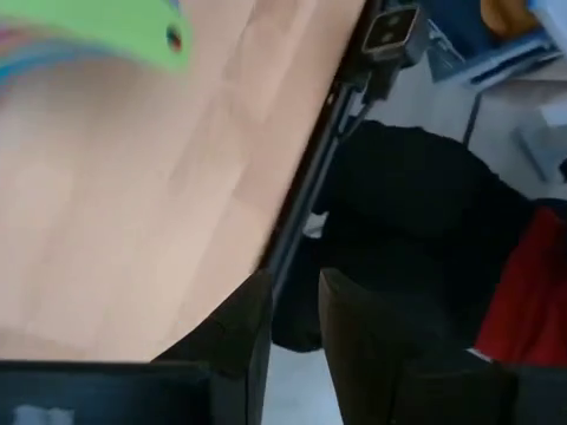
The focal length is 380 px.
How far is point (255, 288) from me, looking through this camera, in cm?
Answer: 9.0 cm
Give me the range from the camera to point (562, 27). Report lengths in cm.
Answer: 83.7 cm
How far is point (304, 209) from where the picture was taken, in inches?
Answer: 13.0 in
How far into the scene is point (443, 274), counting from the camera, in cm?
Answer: 59.0 cm
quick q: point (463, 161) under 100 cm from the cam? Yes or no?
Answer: yes
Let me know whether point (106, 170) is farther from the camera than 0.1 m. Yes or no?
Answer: yes
